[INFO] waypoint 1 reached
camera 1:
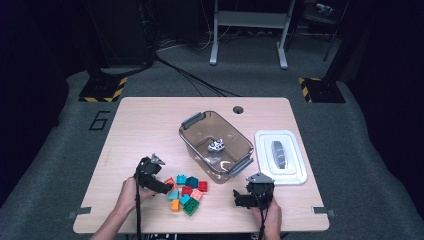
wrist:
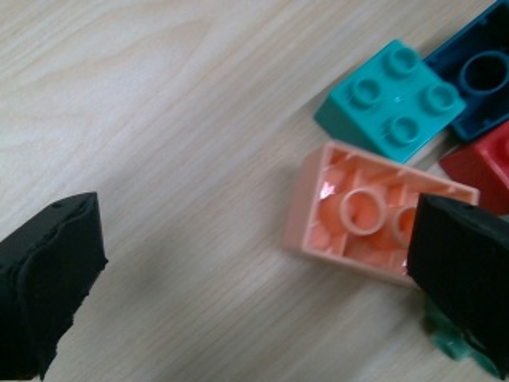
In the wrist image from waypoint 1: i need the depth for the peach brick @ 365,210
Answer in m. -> In camera coordinates, the peach brick @ 365,210 has a depth of 0.104m.
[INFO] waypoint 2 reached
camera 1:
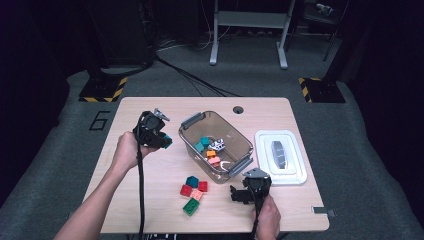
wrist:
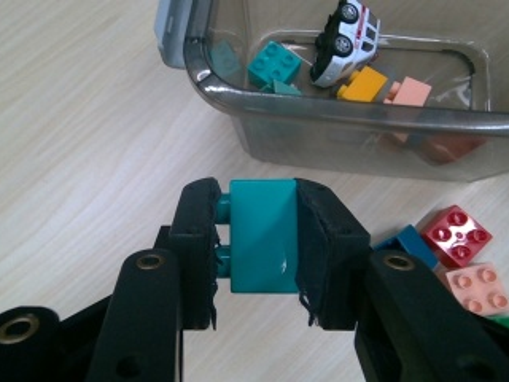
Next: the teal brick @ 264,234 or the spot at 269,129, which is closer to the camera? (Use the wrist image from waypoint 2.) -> Of the teal brick @ 264,234 and the spot at 269,129, the camera is closer to the teal brick @ 264,234.
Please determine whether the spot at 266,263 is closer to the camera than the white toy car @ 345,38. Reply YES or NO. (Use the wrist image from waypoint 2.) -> YES
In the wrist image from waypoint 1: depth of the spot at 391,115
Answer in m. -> Measured from the camera, the spot at 391,115 is 0.112m away.
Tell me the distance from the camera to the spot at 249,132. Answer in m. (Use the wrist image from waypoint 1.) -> The estimated depth of the spot at 249,132 from the camera is 0.126m.
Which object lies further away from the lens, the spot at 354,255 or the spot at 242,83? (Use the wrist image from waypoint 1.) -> Of the spot at 354,255 and the spot at 242,83, the one with the larger depth is the spot at 242,83.
